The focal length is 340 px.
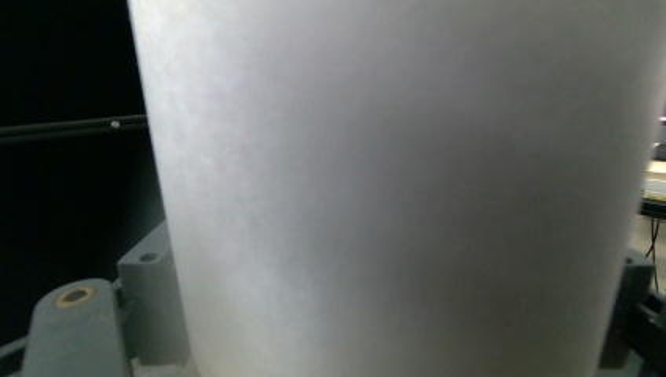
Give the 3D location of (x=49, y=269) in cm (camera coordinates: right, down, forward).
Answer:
(-85.0, 24.5, 101.8)

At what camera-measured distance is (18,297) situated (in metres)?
0.985

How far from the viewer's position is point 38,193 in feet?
3.149

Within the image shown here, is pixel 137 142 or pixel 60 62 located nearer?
pixel 60 62

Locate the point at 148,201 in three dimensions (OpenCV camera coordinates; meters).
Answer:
(-0.617, 0.047, 1.141)

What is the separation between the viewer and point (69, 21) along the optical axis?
35.26 inches

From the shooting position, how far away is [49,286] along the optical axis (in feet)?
3.370

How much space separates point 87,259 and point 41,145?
375mm

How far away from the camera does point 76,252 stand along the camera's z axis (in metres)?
1.050

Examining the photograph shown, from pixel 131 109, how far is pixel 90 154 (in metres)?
0.179

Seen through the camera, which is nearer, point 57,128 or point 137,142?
point 57,128

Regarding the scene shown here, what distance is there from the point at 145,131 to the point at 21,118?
0.292 m

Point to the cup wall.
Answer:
(393, 189)

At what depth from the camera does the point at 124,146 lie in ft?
3.469

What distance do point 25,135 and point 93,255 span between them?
1.312 ft

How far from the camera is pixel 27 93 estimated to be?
88.8cm

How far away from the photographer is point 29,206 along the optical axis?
3.129ft
